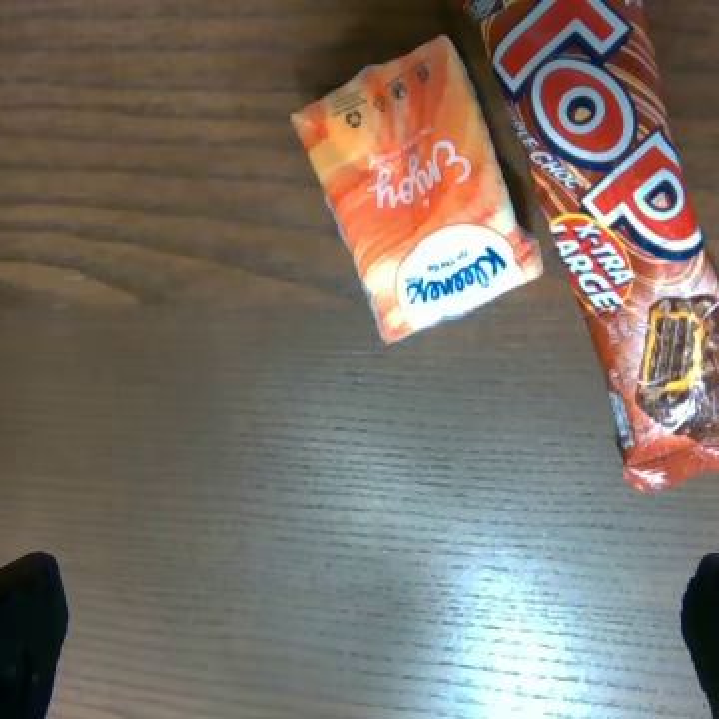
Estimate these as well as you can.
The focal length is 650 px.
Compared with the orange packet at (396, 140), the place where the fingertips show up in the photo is lower.
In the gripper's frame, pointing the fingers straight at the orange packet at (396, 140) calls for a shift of 7 millimetres to the right and 47 millimetres up.
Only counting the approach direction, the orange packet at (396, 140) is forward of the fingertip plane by 121 millimetres.
